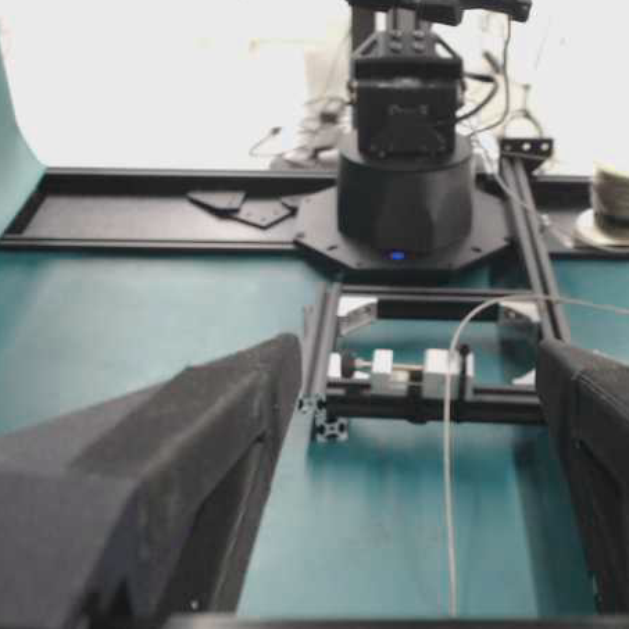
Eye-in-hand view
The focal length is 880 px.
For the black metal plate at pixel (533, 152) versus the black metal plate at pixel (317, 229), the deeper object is the black metal plate at pixel (533, 152).
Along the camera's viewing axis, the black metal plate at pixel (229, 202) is 0.884 m out.
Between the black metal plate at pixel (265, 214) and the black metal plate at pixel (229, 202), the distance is 0.047 m.
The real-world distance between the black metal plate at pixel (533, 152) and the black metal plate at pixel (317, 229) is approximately 0.277 m.
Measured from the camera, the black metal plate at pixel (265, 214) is 0.863 m away.
